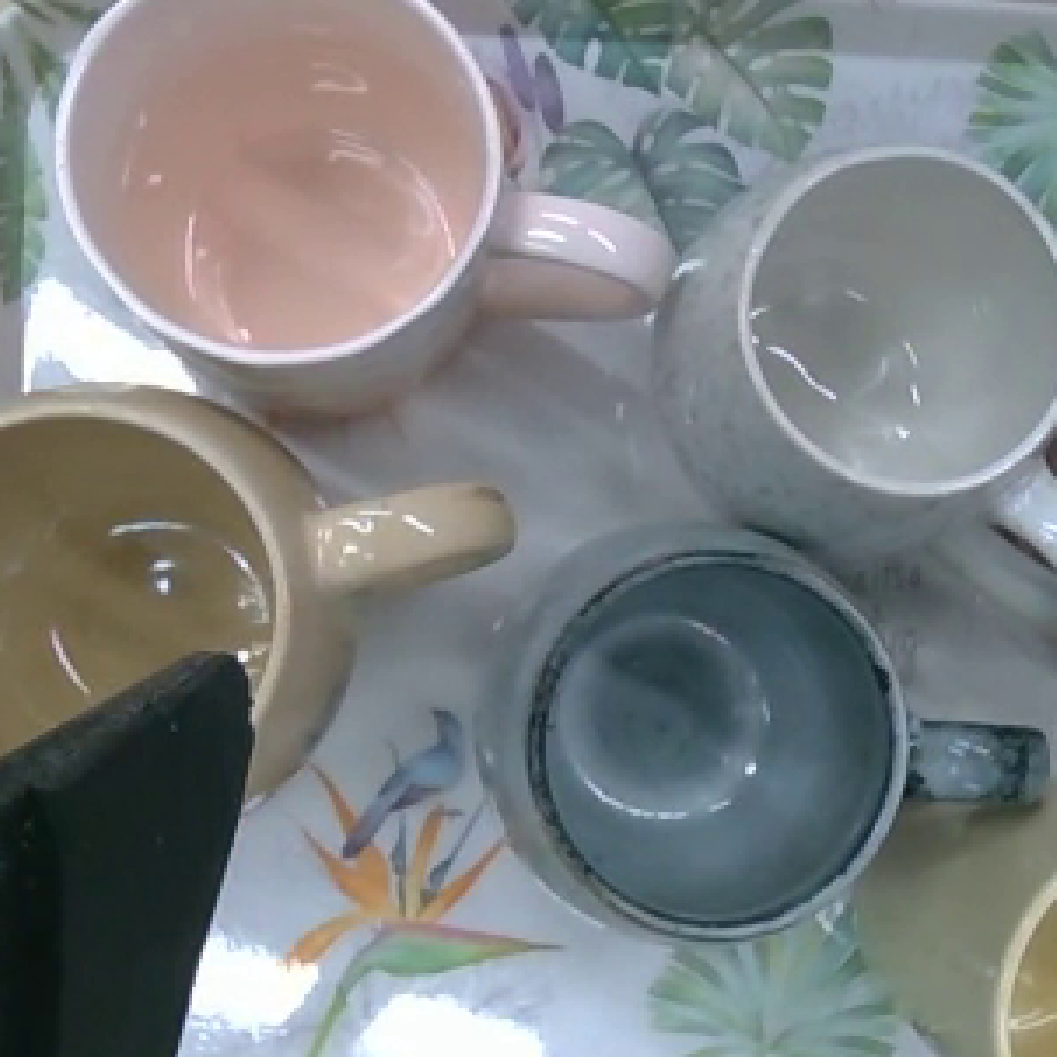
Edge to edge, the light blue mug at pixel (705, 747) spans 88 mm.
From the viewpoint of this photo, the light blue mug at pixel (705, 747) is 361 mm away.
